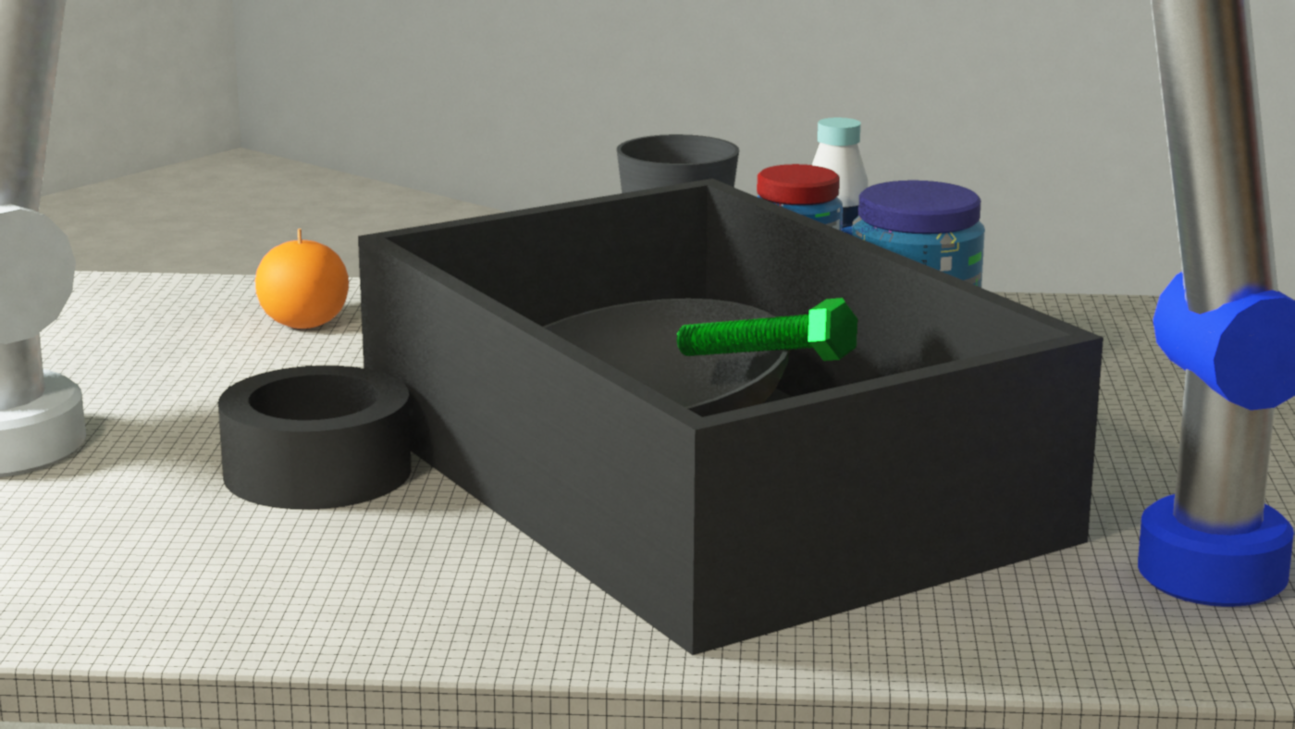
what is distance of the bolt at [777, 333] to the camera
1.31 meters
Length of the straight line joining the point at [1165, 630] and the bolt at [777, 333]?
0.30 meters
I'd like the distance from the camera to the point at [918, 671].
1.09 meters
